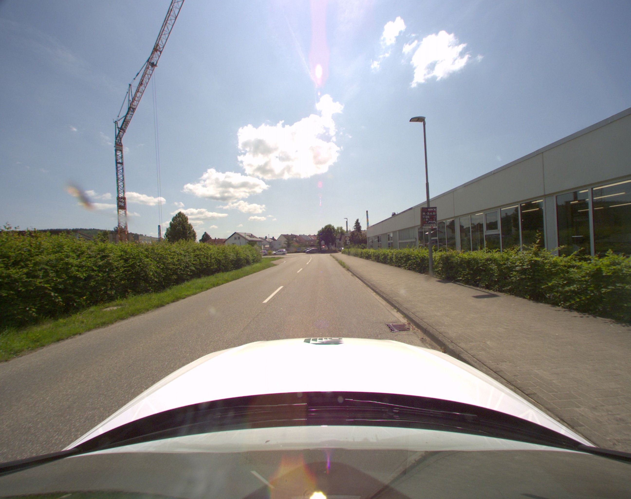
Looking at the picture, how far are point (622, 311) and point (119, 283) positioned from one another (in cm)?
1270

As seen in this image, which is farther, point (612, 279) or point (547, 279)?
point (547, 279)

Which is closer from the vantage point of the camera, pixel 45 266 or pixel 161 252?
pixel 45 266

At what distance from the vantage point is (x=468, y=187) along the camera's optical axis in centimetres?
1165

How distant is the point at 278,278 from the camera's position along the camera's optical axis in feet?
43.5

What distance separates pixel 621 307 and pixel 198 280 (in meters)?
14.8

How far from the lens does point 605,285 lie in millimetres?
3833

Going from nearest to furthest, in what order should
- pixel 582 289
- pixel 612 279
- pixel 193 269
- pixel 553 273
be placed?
pixel 612 279, pixel 582 289, pixel 553 273, pixel 193 269

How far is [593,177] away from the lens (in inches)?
250

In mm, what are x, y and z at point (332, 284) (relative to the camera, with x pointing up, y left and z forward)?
(-1544, -552, 10154)

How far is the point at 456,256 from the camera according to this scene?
838 centimetres

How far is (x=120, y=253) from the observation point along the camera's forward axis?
8661 mm

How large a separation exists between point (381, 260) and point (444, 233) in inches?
205

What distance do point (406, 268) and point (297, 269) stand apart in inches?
324

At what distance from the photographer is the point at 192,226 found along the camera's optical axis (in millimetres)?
56300

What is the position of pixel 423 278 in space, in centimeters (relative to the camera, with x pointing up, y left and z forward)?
(-118, -409, 935)

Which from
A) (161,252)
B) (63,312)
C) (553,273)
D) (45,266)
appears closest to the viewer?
(553,273)

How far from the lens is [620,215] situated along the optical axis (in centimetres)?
1805

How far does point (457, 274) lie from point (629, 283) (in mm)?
4731

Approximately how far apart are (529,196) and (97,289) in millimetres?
14882

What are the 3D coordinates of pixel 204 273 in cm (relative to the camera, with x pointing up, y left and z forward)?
(-163, 755, 1548)

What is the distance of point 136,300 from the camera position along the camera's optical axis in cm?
797

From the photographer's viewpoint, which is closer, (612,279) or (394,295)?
(612,279)
